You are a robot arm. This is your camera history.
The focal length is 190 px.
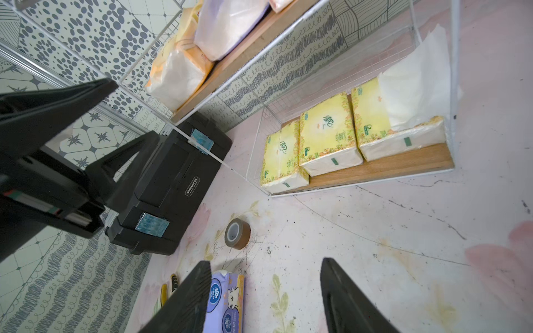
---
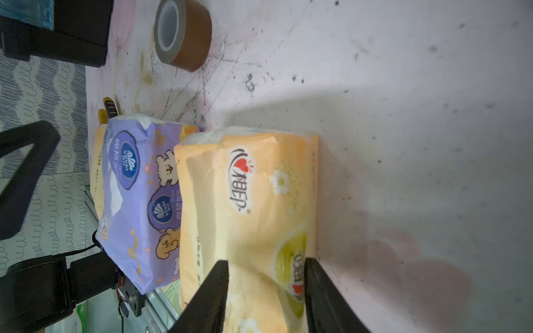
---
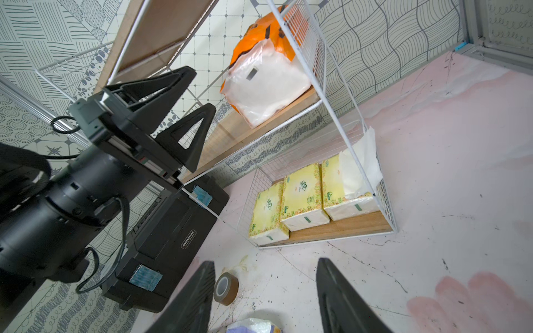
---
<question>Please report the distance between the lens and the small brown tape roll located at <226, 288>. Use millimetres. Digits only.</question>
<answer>416</answer>
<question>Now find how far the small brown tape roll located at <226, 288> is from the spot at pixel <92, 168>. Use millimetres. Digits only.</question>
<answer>373</answer>
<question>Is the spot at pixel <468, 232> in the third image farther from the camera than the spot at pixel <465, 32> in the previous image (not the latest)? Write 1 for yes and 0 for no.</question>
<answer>1</answer>
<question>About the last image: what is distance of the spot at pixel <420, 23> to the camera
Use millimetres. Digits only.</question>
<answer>468</answer>
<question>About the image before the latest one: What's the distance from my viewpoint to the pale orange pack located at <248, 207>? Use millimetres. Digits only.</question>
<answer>86</answer>
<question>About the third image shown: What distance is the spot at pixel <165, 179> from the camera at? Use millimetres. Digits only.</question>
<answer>189</answer>
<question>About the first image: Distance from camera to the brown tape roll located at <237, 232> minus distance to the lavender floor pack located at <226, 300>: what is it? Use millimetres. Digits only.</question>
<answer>93</answer>
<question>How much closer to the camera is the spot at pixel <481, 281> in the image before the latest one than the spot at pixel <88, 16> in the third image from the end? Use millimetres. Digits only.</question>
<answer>427</answer>
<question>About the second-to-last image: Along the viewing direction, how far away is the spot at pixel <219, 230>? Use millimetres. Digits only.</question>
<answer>99</answer>
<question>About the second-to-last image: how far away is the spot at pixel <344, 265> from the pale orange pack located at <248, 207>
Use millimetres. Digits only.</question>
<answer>72</answer>
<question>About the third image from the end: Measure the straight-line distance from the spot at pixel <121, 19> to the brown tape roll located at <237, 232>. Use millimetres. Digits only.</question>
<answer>614</answer>
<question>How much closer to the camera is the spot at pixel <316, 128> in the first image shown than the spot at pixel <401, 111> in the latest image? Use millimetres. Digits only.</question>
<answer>108</answer>
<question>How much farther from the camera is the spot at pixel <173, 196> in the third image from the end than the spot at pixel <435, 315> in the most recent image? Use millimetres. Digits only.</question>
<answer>327</answer>
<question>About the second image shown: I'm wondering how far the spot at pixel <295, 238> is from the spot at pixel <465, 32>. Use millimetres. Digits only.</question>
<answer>107</answer>
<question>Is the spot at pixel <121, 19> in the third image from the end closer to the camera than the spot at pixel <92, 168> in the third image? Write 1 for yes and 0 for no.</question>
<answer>0</answer>
